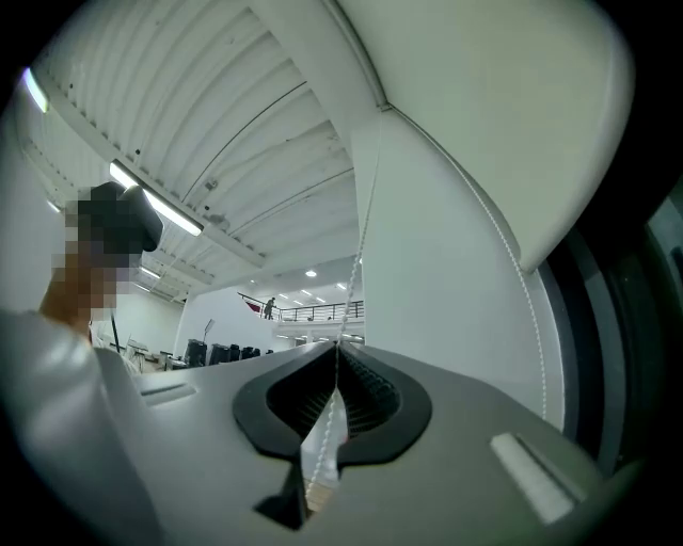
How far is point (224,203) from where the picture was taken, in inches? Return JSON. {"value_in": 54.8}
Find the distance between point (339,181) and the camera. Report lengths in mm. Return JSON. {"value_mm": 1255}
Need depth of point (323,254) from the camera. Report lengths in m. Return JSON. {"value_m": 1.833}
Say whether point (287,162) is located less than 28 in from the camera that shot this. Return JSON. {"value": false}
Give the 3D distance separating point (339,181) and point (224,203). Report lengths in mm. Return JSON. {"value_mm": 1211}
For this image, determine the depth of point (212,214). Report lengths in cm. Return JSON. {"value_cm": 110.5}
